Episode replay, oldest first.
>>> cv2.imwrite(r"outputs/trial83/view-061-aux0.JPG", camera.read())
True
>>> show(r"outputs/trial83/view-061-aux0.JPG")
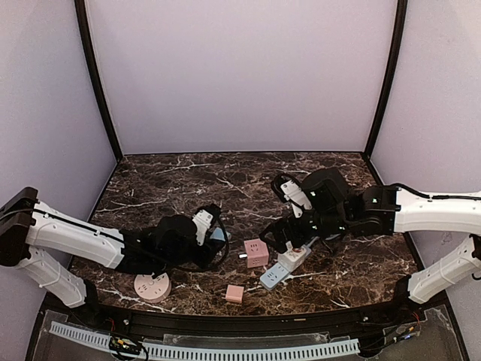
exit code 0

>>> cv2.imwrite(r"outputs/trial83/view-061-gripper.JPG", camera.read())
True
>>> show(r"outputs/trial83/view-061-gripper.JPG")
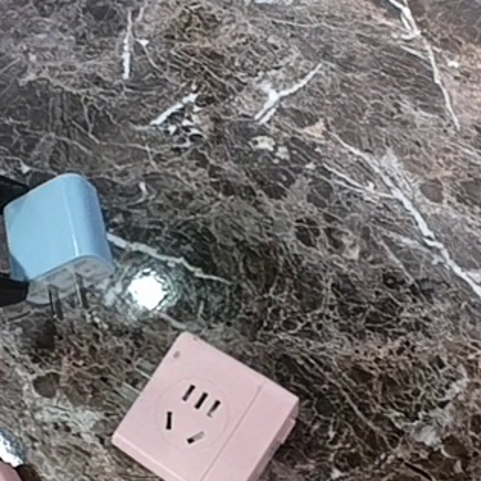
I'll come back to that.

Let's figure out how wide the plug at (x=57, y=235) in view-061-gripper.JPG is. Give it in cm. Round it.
4 centimeters

